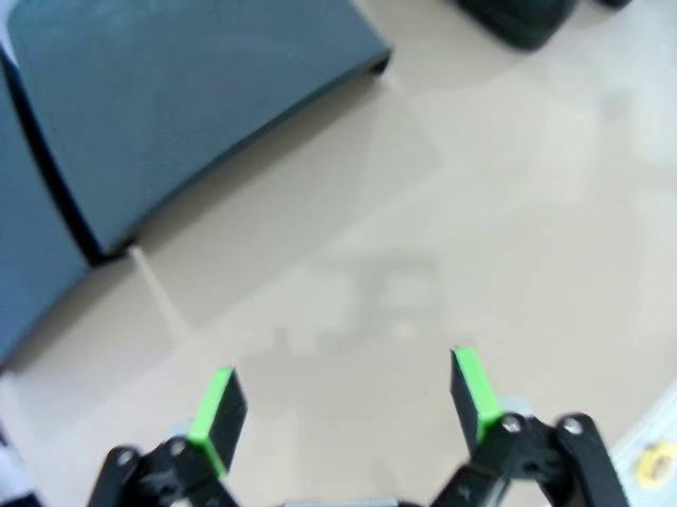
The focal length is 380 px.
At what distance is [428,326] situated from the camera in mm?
250

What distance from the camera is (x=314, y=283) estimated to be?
0.26 m

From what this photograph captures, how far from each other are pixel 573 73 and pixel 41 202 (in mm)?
415

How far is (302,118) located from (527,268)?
0.20 metres

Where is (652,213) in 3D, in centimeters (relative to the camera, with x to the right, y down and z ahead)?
(25.6, -3.7, 24.1)

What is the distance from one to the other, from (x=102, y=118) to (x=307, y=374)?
0.22 metres

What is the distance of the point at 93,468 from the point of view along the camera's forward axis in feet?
0.85

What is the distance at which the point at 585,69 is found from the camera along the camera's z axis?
0.25m

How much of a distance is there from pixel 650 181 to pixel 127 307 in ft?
1.44

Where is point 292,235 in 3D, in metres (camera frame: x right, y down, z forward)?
(-0.034, -0.017, 0.262)

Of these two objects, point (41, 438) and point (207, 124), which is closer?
point (207, 124)

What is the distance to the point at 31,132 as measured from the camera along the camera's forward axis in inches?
7.78

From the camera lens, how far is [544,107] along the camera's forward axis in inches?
9.99

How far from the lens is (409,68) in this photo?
264 mm

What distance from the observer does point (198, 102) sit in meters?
0.20

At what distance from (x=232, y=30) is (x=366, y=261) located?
0.568 ft

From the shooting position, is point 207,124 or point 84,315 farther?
point 84,315

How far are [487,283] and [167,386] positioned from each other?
0.805ft

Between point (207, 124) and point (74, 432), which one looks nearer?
point (207, 124)

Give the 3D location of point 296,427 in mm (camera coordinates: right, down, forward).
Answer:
(-32, 119, 252)

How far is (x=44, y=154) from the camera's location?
203mm
